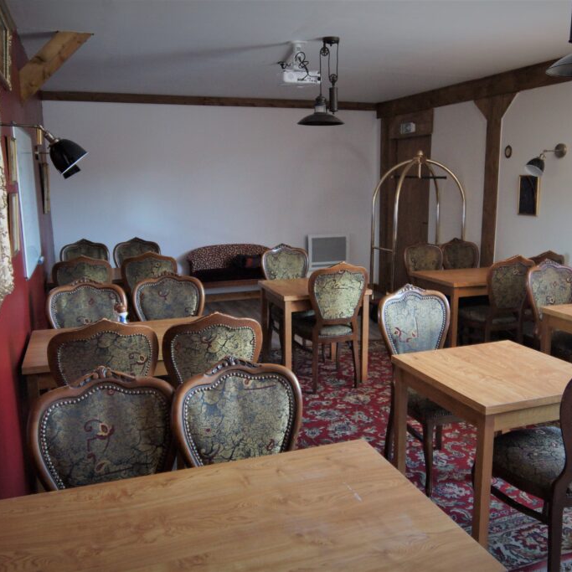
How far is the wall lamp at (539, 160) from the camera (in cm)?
497.8
